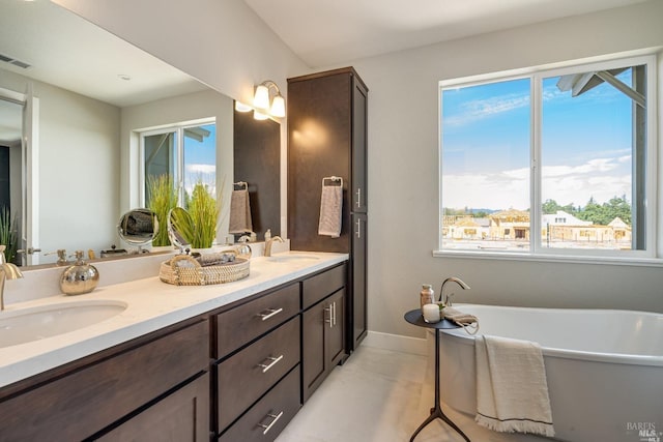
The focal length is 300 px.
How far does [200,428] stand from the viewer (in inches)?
40.0

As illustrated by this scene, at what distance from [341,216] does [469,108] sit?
1.51 metres

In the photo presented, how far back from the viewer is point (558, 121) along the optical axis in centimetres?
239

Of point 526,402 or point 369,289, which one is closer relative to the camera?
point 526,402

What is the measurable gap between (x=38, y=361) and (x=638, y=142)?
134 inches

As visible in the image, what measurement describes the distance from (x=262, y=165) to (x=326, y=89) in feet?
2.68

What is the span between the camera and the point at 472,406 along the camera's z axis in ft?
5.38

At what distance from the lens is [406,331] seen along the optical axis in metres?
2.68

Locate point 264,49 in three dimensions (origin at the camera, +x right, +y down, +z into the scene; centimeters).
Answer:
(-51, -132, 232)

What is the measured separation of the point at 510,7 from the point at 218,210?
8.11 ft

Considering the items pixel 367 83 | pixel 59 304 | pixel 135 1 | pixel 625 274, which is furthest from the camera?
pixel 367 83

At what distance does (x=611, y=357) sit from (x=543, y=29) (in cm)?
233

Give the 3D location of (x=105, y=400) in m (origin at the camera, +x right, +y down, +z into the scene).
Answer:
(-0.56, 0.44, 0.75)

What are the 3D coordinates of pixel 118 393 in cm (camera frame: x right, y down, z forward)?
(-55, 45, 77)

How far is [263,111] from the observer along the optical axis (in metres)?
2.28

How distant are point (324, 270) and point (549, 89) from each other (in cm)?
231

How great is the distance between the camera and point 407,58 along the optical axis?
2680 millimetres

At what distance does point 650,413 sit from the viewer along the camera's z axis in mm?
1360

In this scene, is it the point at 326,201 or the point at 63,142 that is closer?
the point at 63,142

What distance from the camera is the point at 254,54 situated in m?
2.21

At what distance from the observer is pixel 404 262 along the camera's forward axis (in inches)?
106

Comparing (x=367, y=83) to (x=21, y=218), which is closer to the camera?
(x=21, y=218)

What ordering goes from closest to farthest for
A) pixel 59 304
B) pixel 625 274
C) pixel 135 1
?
1. pixel 59 304
2. pixel 135 1
3. pixel 625 274
